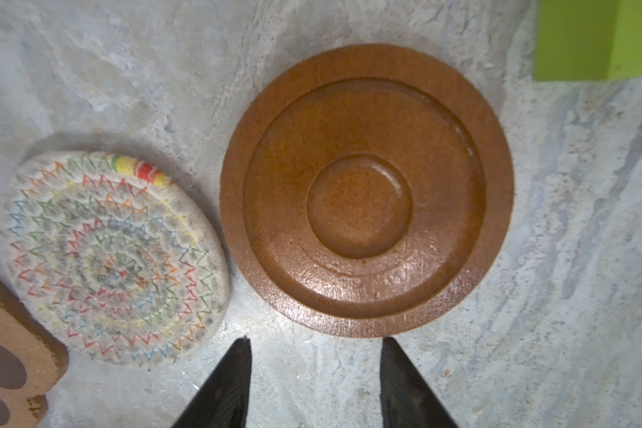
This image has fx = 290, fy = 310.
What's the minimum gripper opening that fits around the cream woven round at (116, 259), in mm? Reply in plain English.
In reality, the cream woven round at (116, 259) is 107 mm wide.
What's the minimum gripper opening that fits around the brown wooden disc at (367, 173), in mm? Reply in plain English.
In reality, the brown wooden disc at (367, 173) is 111 mm wide.
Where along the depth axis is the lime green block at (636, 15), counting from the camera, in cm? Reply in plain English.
Along the camera's viewing axis, the lime green block at (636, 15) is 7.1 cm out.
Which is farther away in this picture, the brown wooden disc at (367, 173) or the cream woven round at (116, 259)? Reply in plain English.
In terms of distance to the camera, between the brown wooden disc at (367, 173) and the cream woven round at (116, 259) the larger belongs to the cream woven round.
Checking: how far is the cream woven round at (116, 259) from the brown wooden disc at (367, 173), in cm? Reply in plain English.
The segment joining the cream woven round at (116, 259) and the brown wooden disc at (367, 173) has a length of 12.1 cm.
